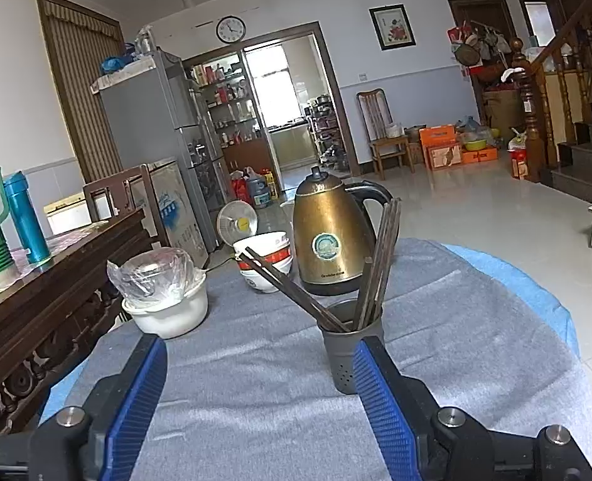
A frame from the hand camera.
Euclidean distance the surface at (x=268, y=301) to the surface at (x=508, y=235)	6.3 ft
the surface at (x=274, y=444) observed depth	1.3 ft
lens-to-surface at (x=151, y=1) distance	11.7 ft
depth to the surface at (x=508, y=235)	6.9 ft
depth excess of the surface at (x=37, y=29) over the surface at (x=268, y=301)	4.2 ft
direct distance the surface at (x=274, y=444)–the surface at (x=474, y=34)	17.8 ft
